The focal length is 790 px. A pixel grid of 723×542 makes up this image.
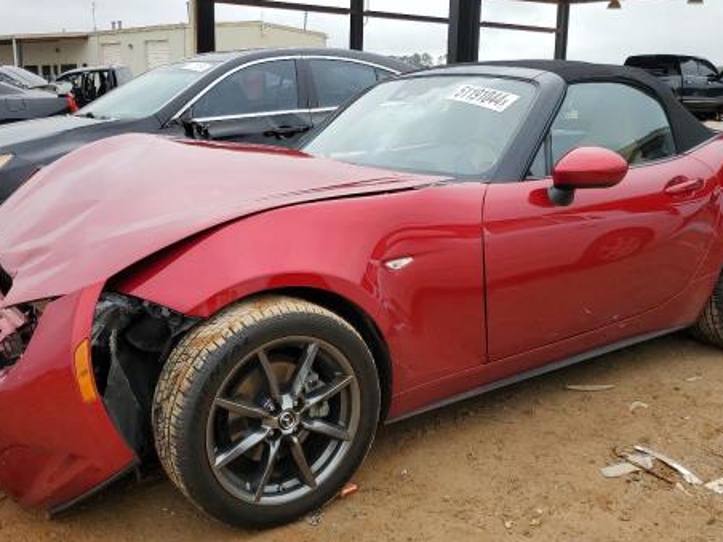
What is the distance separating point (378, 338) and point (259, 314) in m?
0.47

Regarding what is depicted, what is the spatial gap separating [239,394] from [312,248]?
49 centimetres

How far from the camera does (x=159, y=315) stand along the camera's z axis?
7.53 ft

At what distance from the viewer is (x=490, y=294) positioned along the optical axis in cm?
280

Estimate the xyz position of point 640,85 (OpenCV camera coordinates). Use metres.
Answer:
(1.28, -0.85, 3.66)

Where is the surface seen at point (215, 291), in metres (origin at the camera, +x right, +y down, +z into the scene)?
(-0.42, 0.06, 2.25)

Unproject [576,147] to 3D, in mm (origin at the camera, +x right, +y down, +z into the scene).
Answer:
(850, -486, 3132)

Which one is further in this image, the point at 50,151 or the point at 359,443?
the point at 50,151

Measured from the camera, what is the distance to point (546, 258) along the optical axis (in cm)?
293

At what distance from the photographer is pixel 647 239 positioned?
10.8 feet

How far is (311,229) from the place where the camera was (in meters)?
2.43

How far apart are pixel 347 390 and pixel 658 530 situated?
106 centimetres

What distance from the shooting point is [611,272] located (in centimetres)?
319

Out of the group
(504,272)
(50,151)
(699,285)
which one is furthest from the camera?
(50,151)

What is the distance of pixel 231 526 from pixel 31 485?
1.93 feet

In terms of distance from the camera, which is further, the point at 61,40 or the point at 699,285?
the point at 61,40

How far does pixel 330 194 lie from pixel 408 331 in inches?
20.6

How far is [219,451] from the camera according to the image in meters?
2.32

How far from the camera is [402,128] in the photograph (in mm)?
3331

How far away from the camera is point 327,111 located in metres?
6.00

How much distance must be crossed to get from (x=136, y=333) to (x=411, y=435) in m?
1.24

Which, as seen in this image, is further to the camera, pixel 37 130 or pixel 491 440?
pixel 37 130

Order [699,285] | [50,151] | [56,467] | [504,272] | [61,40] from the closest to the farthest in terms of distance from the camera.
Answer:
1. [56,467]
2. [504,272]
3. [699,285]
4. [50,151]
5. [61,40]
